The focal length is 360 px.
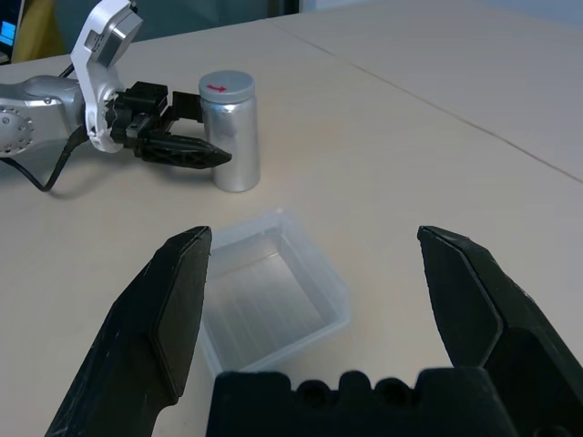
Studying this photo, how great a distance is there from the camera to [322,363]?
0.836 feet

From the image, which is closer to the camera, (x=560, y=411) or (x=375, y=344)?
(x=560, y=411)

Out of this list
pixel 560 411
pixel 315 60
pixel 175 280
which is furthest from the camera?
pixel 315 60

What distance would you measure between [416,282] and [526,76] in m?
0.56

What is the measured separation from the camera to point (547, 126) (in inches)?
20.01

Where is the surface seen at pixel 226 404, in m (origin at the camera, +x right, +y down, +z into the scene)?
(-0.009, 0.030, 0.057)

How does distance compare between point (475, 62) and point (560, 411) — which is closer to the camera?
point (560, 411)

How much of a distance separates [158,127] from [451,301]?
1.070ft

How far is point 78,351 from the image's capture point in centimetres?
25.5

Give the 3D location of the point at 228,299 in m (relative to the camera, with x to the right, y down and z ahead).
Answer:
(-0.045, 0.068, 0.294)

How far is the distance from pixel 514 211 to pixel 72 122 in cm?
45.9

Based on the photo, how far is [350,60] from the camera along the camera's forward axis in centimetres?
69.0

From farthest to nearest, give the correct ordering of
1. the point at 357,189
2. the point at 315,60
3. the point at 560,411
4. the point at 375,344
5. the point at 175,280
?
1. the point at 315,60
2. the point at 357,189
3. the point at 375,344
4. the point at 175,280
5. the point at 560,411

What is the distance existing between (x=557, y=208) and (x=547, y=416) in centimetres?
40.1

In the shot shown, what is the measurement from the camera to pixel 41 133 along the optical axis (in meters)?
0.34

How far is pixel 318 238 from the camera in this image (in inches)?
13.37

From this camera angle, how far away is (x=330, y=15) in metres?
0.93

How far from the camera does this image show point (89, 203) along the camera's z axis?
372 millimetres

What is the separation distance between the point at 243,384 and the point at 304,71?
25.77 inches

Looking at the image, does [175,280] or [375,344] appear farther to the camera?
[375,344]

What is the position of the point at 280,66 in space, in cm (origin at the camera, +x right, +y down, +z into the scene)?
(-0.5, -27.6, 66.5)

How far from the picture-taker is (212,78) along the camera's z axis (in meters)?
0.33

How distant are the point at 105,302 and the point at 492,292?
282 millimetres
